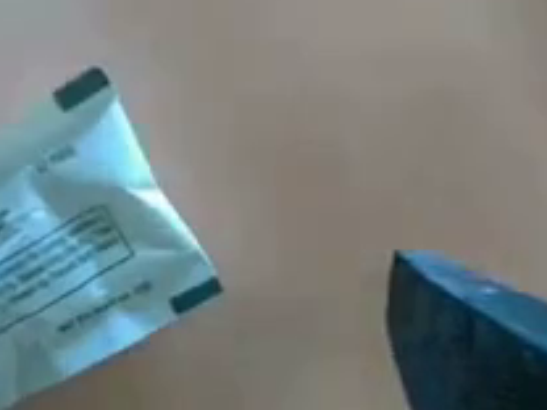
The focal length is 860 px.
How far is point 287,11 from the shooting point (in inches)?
3.77

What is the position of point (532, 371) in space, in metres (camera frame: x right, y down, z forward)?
(0.023, 0.015, 0.087)

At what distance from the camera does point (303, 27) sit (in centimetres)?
9.7

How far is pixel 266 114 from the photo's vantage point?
9.6 cm

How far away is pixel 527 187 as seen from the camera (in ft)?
0.359

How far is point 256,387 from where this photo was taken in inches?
3.89

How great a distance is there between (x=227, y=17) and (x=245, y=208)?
2.1cm

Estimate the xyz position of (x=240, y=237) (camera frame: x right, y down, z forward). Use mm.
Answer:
(-4, 4, 96)

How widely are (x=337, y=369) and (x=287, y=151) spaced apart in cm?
2.6

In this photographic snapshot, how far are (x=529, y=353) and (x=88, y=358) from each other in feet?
0.141

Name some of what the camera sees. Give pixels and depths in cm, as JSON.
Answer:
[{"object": "single sachet", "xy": [24, 253], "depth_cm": 8.9}]

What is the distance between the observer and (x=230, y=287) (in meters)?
0.097

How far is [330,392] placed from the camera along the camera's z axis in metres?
0.103

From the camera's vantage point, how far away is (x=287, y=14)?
0.314 feet

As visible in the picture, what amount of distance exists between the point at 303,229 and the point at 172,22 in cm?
2.7
